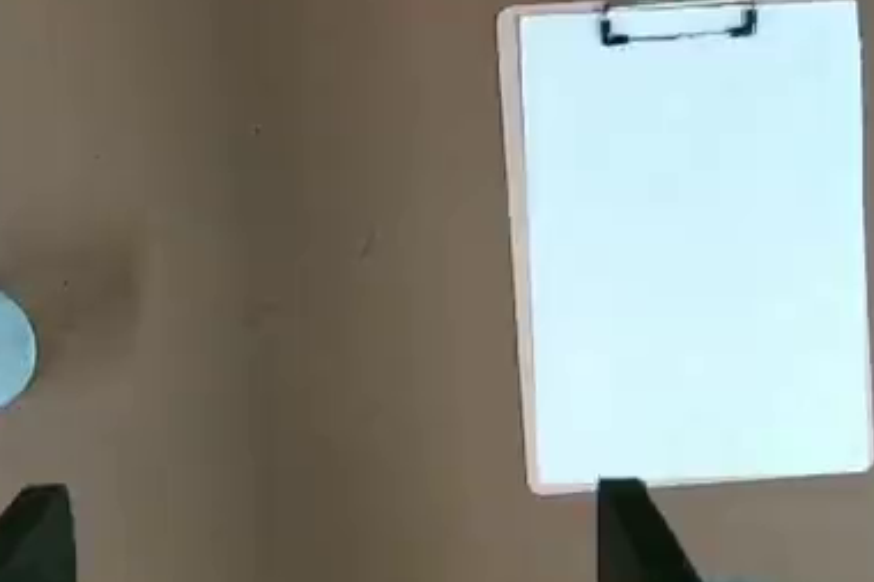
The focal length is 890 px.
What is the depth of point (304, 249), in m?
0.567
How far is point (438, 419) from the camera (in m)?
0.570
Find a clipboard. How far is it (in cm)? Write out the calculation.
Location: (681, 123)
Opposite edges: (511, 246), (864, 224)
Apparent size = sqrt((864 - 511)^2 + (246 - 224)^2) = 354 px
Physical size: about 22.6 cm
Distance from the camera = focal length * physical size / apparent size = 890 * 22.6 / 354 = 56.8 cm
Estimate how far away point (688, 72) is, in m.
0.560
